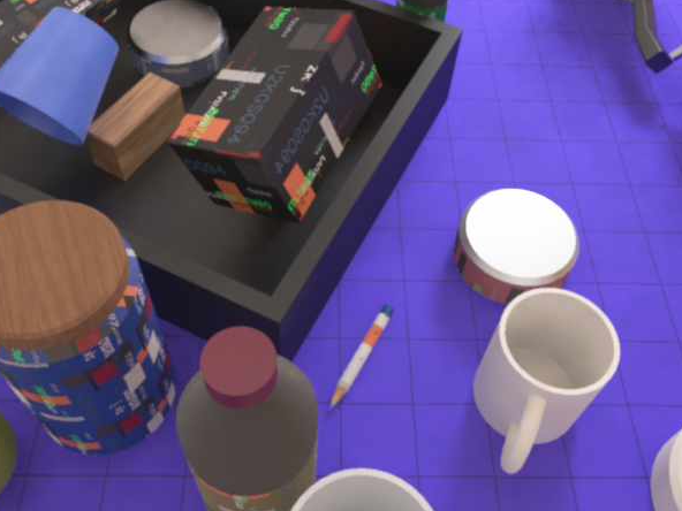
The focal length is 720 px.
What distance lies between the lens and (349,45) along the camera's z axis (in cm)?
46.8

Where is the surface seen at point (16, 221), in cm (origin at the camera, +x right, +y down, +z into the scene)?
(-16.0, -1.7, 35.2)

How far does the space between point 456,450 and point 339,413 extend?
77 mm

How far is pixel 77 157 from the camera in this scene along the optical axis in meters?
0.572

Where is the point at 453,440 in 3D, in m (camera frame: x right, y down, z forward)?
(0.071, 0.117, 0.456)

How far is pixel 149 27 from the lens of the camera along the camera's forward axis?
611 millimetres

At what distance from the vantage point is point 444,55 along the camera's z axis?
0.550 m

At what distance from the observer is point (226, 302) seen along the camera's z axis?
425 millimetres

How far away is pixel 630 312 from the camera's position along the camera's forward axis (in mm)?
515

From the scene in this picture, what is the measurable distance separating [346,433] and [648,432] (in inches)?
7.67

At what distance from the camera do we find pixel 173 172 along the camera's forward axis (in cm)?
56.7

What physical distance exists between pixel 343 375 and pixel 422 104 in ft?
0.698

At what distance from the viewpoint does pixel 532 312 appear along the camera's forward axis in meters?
0.449

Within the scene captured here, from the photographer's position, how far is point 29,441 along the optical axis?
1.457 ft

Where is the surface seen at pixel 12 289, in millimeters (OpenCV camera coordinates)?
(-152, 16, 330)
